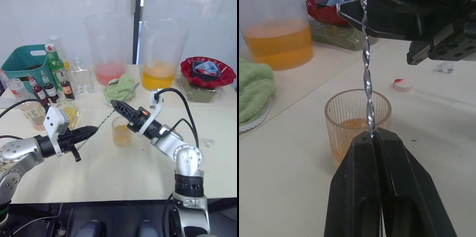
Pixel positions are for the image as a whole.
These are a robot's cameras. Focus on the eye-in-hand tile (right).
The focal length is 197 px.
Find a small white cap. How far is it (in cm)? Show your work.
Pixel: (403, 84)
Edge pixels: (392, 85), (412, 85)
Span in the image = 412 - 392 = 20 px
Physical span ≈ 3.8 cm
Depth = focal length × physical span / span in the image = 197 × 3.8 / 20 = 37.4 cm
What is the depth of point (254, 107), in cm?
32.0
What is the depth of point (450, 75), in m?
0.419
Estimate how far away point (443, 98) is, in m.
0.355
